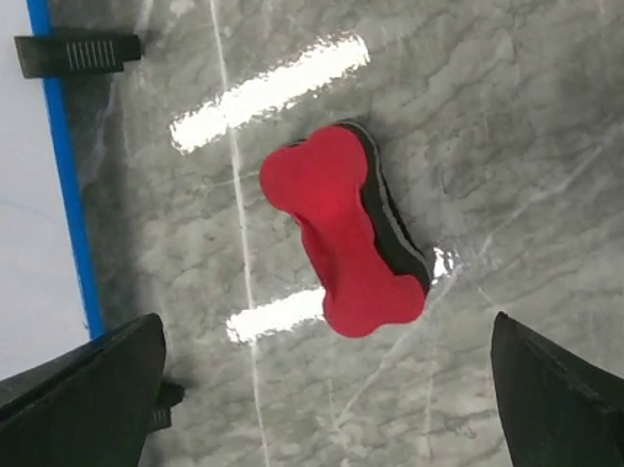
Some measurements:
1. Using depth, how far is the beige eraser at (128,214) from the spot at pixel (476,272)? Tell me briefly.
This image doesn't seem to have a beige eraser in it.
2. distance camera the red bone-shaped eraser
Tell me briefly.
Maybe 18.9 cm.
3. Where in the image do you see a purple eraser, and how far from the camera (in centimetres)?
I don't see any purple eraser in this image.
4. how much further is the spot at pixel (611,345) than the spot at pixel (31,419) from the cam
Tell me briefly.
Just about 10.6 cm.
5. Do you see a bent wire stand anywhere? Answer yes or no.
no
